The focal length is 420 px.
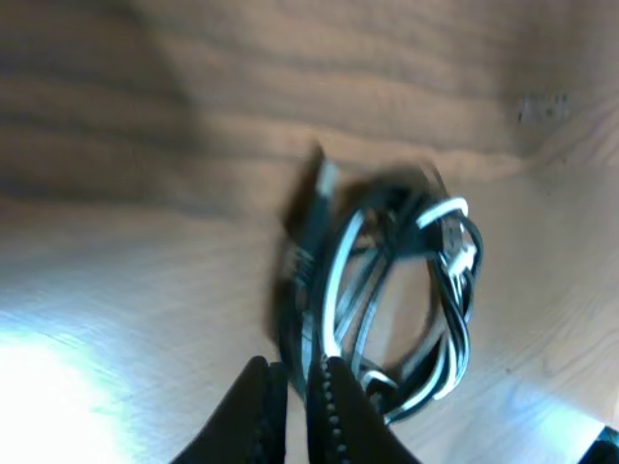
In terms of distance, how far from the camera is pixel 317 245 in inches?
6.33

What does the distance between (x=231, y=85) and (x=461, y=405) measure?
0.273m

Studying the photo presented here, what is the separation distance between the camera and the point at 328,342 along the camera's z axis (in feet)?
0.529

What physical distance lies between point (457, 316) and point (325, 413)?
169mm

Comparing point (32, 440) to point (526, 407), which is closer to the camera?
point (32, 440)

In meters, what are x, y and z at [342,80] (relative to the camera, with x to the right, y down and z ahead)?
(0.012, -0.057, 0.157)

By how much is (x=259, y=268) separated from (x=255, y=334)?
0.085 ft

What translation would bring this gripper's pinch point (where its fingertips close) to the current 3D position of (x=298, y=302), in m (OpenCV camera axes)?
(-0.001, -0.007, 0.065)

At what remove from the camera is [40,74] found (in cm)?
9.5

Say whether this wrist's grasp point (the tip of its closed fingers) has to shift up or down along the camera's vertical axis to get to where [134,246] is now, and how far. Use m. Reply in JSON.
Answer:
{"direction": "up", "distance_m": 0.030}

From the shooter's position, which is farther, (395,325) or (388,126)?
(395,325)

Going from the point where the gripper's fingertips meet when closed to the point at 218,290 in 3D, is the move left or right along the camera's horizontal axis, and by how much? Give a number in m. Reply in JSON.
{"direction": "left", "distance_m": 0.027}

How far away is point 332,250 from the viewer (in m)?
0.162

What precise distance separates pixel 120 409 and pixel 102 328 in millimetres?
29

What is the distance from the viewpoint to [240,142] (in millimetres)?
134

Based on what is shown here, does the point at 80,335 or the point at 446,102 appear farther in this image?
the point at 446,102

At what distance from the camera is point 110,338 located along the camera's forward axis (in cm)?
12.0

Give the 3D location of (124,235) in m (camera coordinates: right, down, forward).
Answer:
(-0.052, 0.001, 0.116)

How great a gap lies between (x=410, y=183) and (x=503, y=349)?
200mm

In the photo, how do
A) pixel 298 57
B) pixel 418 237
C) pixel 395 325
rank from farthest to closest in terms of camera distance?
pixel 395 325 → pixel 418 237 → pixel 298 57

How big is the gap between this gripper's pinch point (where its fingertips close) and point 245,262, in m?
0.059

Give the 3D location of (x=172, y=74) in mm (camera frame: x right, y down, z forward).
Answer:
(-38, -44, 115)

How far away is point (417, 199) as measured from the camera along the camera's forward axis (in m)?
0.193

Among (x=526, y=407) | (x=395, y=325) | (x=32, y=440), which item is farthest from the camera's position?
(x=526, y=407)

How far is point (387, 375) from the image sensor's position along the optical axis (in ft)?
0.723

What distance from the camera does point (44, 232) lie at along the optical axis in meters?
0.102

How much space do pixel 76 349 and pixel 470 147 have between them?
20.5 centimetres
